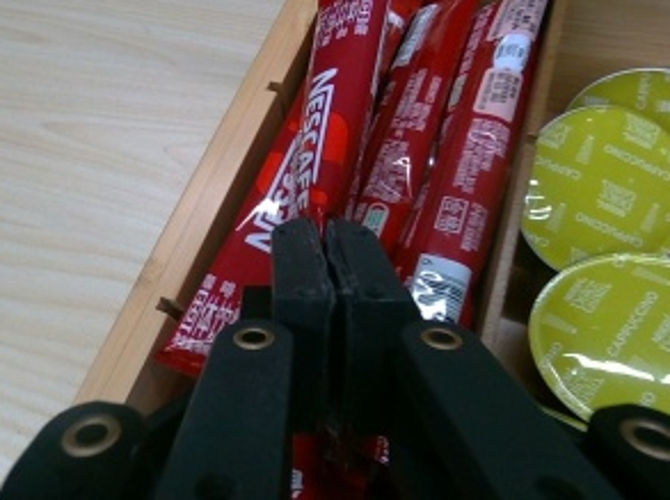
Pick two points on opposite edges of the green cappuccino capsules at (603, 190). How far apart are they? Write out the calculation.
Real size ≈ 4.5 cm
Edge pixels: (591, 105), (613, 252)
Size in pixels = √((613 - 591)² + (252 - 105)²) = 149 px
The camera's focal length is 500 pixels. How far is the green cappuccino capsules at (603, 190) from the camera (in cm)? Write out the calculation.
Depth = focal length · real size / size in pixels = 500 · 4.5 / 149 = 15.1 cm
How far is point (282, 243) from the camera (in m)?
0.094
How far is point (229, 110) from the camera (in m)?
0.143
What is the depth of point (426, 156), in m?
0.138
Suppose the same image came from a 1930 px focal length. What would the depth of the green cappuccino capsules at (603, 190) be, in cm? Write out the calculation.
Depth = focal length · real size / size in pixels = 1930 · 4.5 / 149 = 58.3 cm
